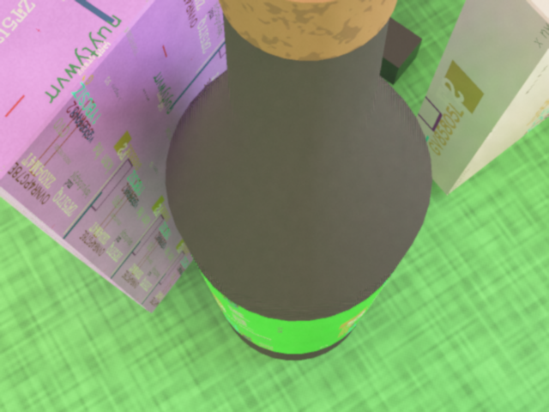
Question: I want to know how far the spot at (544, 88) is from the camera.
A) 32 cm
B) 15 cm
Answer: A

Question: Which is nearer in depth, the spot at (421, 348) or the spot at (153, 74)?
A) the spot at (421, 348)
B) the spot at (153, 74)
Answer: B

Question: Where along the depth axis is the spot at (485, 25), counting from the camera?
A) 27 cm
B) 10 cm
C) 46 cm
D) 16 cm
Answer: A

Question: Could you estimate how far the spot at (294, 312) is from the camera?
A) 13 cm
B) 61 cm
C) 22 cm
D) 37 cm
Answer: C

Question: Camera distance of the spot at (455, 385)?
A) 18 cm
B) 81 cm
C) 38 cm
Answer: C

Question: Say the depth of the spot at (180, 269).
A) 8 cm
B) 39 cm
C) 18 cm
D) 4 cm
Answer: B

